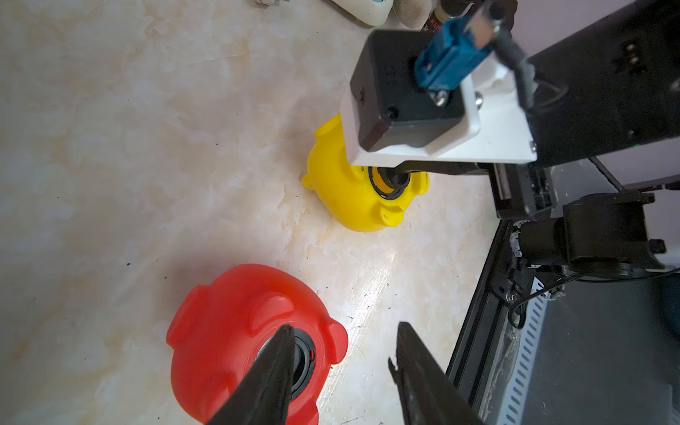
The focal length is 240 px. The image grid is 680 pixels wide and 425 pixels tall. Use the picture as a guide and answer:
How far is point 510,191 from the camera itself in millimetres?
123

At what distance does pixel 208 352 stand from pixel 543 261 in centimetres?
41.7

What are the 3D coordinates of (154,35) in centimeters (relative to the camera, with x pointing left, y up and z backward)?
(20.8, 17.5, -26.4)

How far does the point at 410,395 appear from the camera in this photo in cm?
7.9

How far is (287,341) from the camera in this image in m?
0.086

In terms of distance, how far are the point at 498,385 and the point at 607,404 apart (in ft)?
0.763

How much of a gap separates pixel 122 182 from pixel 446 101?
0.284 meters

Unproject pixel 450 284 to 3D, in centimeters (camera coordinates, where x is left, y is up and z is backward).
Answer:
(-15.1, -10.5, -33.1)

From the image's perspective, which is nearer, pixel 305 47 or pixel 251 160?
pixel 251 160

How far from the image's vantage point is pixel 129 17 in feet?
0.848

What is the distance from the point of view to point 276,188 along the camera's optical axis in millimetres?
275

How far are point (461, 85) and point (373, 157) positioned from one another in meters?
0.038

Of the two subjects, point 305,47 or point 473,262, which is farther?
point 473,262

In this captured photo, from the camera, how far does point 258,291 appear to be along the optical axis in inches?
6.32

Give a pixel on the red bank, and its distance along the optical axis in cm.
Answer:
[227, 331], 14.7 cm

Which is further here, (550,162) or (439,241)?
(439,241)

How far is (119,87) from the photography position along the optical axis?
9.50 inches

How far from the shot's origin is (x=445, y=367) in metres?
0.302
